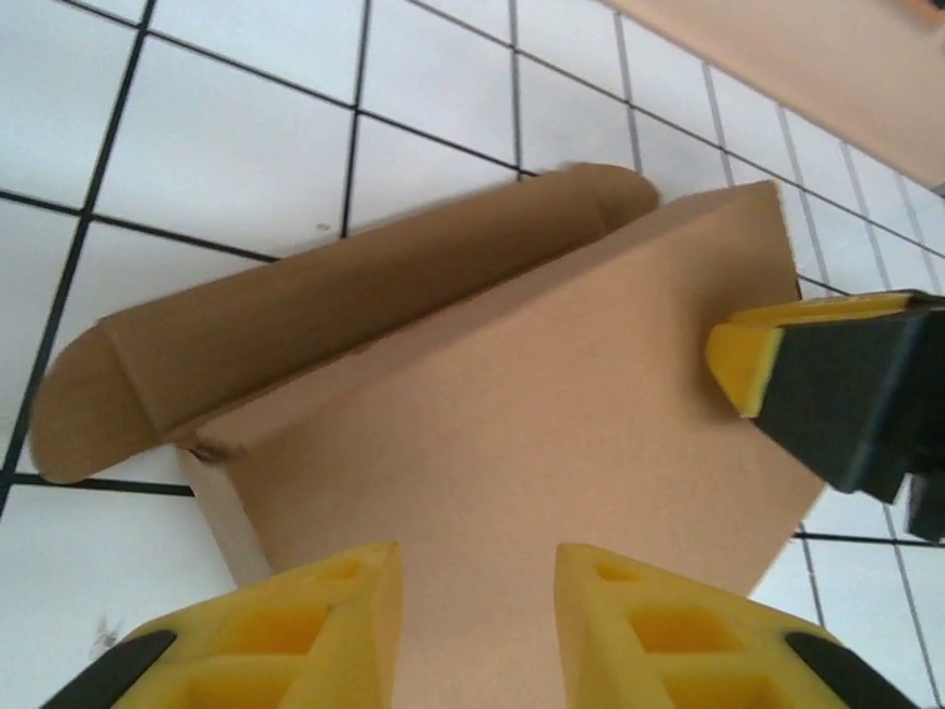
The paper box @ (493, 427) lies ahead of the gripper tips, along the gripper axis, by eight centimetres.
